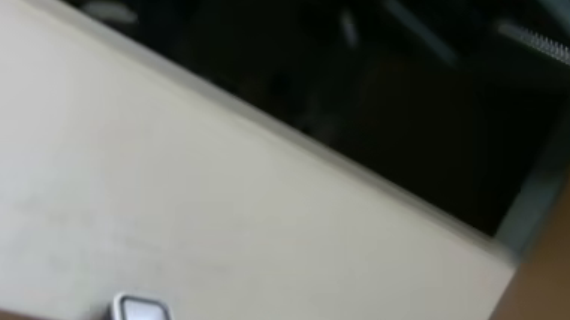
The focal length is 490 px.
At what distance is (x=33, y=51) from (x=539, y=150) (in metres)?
0.994

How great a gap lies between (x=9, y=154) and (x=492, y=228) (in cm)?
95.0

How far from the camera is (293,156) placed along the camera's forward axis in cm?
72.9

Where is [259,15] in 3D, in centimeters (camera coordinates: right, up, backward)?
(-3.8, 21.6, -75.2)

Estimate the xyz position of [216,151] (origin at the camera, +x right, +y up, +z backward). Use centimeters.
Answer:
(-9.5, 1.0, -67.5)

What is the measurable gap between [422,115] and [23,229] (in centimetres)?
69.2

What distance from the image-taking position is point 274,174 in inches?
28.51

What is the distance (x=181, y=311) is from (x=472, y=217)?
2.138 feet

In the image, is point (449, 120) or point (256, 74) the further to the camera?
point (449, 120)

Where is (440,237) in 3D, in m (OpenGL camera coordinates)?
(0.297, -0.148, -0.918)

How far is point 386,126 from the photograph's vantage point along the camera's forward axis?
35.28 inches

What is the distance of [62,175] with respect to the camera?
59.6 centimetres

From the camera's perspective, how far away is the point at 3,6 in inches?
20.77

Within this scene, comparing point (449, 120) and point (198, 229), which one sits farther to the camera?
point (449, 120)

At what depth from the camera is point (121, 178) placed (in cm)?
62.9

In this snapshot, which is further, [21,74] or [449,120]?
[449,120]

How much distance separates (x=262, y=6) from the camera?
75.1cm

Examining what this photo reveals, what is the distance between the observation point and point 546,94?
1033 mm

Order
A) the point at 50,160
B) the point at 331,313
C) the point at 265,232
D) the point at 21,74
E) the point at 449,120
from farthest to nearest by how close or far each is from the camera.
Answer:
the point at 449,120, the point at 331,313, the point at 265,232, the point at 50,160, the point at 21,74

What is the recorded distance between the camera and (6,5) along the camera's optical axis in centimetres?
52.8

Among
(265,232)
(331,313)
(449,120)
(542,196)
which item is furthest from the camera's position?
(542,196)

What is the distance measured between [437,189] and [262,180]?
430mm

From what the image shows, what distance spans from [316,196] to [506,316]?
0.571 metres
